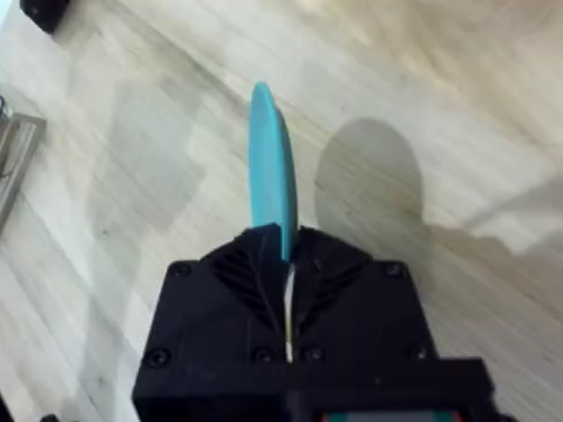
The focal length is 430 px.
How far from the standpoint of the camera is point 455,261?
295 millimetres

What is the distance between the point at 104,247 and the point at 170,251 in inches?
3.90

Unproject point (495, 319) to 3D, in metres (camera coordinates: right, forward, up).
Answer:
(0.141, 0.282, -0.071)

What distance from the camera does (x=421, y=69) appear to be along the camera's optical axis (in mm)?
310

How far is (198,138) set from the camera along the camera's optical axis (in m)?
0.416

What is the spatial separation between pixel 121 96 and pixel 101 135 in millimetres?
52

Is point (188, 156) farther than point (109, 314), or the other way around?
point (109, 314)

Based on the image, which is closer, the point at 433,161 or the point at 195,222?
the point at 433,161

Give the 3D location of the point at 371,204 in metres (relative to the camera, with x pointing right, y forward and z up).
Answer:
(0.068, 0.327, 0.005)

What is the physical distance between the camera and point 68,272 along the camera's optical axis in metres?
0.509

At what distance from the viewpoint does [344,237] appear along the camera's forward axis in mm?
336

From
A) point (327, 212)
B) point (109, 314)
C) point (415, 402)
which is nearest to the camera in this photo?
point (415, 402)

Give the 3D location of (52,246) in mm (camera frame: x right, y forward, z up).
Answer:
(-281, 528, -44)

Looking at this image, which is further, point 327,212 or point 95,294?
point 95,294

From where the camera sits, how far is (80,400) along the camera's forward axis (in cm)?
48.7

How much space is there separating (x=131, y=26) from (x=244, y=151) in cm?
21.8

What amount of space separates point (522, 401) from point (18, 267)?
57.7cm

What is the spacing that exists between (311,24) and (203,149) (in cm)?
15.0

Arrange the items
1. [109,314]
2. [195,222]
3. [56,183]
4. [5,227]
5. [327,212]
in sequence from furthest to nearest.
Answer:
[5,227]
[56,183]
[109,314]
[195,222]
[327,212]

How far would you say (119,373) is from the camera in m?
0.457

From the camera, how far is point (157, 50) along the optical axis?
1.477ft

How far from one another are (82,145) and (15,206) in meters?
0.154

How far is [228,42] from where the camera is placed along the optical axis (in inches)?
15.84
